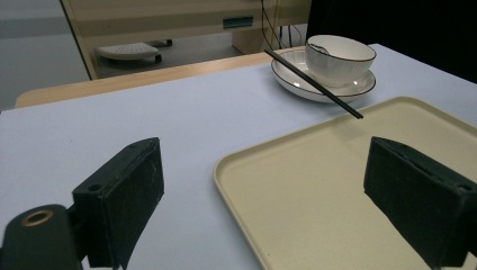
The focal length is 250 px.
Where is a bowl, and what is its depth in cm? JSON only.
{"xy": [342, 48], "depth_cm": 45.2}
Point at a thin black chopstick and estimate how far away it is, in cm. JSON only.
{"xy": [315, 83], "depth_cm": 37.7}
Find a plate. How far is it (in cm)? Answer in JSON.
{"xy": [360, 83], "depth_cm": 43.0}
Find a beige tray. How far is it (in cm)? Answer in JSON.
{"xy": [313, 224], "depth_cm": 23.4}
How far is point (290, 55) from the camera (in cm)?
48.7
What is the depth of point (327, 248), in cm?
21.7
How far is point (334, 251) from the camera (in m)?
0.21
